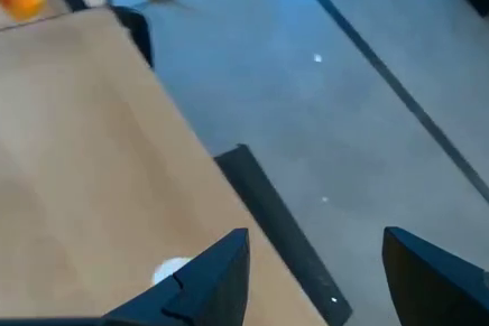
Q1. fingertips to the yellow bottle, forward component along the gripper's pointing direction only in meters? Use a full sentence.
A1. To be level with the yellow bottle, the gripper must still advance 0.177 meters.

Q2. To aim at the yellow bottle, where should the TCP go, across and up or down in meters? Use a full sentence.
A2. To aim the arm at the yellow bottle, jog it 0.190 meters left and 0.082 meters up.

